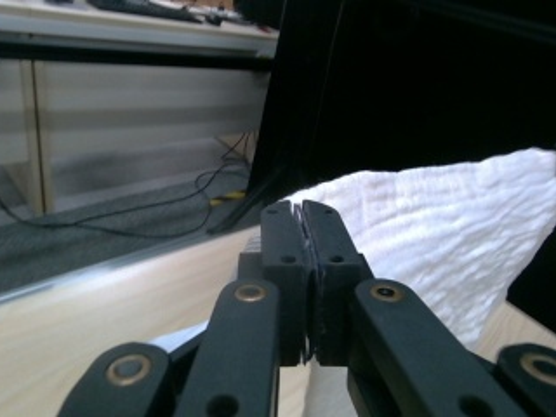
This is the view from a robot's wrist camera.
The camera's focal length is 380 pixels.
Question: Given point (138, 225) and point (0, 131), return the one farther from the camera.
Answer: Point (138, 225).

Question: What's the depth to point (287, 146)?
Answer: 58.1 inches.

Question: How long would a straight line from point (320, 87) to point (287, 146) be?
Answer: 10.6 inches.

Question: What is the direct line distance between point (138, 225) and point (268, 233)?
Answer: 60.5 inches.

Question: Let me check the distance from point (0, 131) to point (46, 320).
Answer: 43.0 inches.

